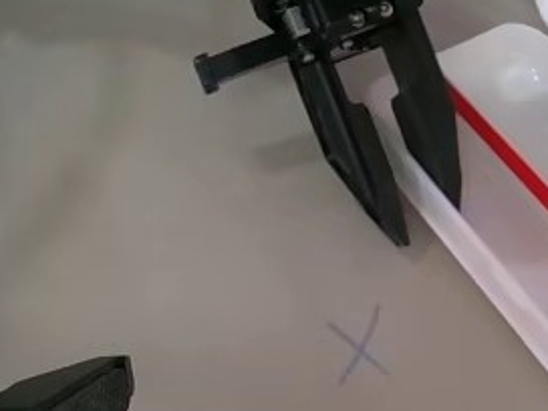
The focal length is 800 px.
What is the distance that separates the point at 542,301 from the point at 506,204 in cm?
4.4

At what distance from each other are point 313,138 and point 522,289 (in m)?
0.106

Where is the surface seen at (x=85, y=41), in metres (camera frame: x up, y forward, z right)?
(0.069, 0.359, -0.080)

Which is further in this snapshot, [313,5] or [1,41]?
[1,41]

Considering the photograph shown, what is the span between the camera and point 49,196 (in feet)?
1.027

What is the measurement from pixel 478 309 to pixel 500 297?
10 mm

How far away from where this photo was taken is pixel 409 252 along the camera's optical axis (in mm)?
290

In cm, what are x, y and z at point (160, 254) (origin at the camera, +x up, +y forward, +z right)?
(-1.8, 29.4, -4.1)

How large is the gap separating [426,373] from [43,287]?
0.139m

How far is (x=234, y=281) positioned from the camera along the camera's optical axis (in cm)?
28.6

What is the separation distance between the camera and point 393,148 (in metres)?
0.302

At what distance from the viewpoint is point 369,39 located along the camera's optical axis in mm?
272

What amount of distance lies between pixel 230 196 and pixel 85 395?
0.732ft

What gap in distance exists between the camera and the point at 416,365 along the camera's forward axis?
26.3cm

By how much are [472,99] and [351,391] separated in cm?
14.0

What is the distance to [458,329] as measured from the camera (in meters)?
0.270

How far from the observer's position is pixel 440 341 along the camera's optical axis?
0.879 feet

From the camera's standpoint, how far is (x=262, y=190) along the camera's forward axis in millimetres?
309

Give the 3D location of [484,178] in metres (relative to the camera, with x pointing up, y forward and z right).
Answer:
(0.011, 0.310, 0.083)
